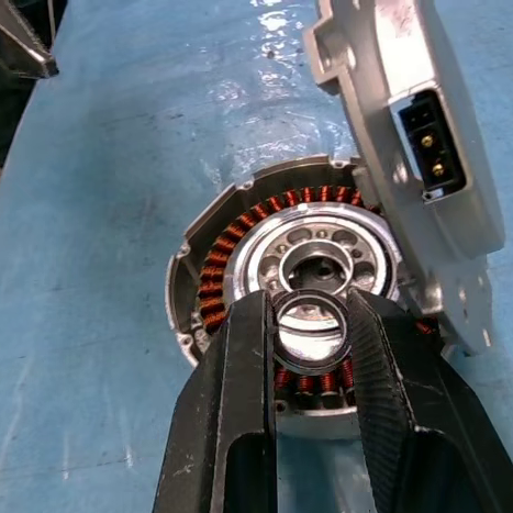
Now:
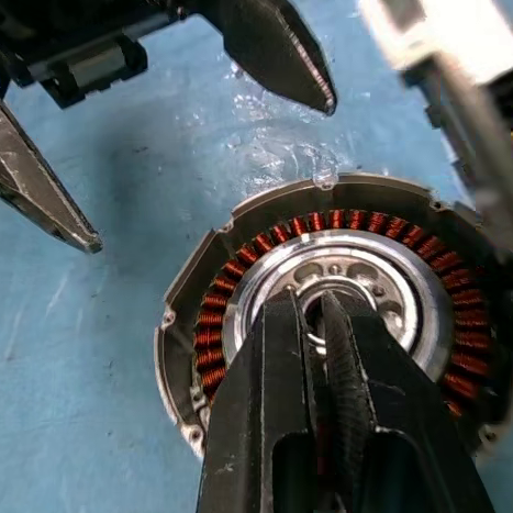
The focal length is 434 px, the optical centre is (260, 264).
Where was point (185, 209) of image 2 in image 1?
[216, 171]
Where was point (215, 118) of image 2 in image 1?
[247, 92]
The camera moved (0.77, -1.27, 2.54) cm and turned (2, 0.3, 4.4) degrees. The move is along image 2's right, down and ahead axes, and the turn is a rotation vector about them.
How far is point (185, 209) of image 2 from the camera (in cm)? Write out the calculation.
In image 1: (216, 171)
Lens distortion: small
Corrected for the turn = (216, 171) rotated by (-2, -0.3, -4.4) degrees = (208, 190)
Disparity in x = 208 − 185 = 23 px
Pixels from centre = 208 − 260 = -52 px
Depth = (focal length × move right − pixels from centre × move ahead) ÷ disparity = (434 × 0.77 − (-52) × 2.54) ÷ 23 = (334.18 − (-132.08)) ÷ 23 = 466.26 ÷ 23 = 20.3 cm
